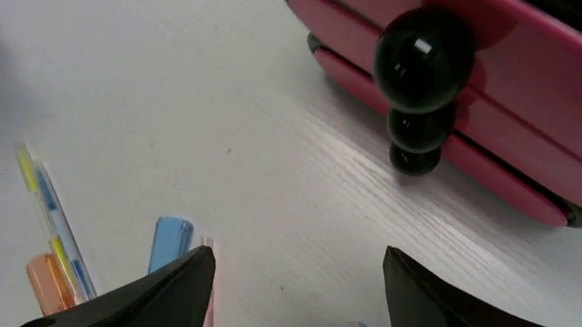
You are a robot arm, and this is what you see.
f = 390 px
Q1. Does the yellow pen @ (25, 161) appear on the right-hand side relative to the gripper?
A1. No.

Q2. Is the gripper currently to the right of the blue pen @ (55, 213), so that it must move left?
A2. Yes.

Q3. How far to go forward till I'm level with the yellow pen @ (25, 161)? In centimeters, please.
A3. Approx. 17.3 cm.

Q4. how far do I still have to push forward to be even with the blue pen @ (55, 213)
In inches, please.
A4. 5.0 in forward.

